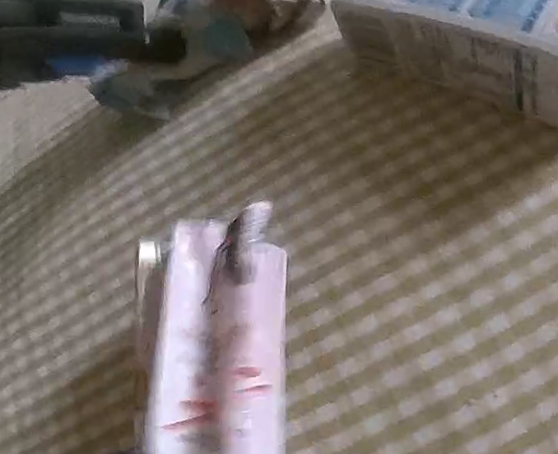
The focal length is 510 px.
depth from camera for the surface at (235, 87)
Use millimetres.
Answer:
About 250 millimetres from the camera.
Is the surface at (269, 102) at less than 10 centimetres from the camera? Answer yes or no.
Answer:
no
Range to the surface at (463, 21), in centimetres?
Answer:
Maybe 16.7 centimetres.
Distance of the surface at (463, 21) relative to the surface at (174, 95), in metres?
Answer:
Somewhere around 0.157 metres.
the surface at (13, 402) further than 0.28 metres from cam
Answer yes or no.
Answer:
no
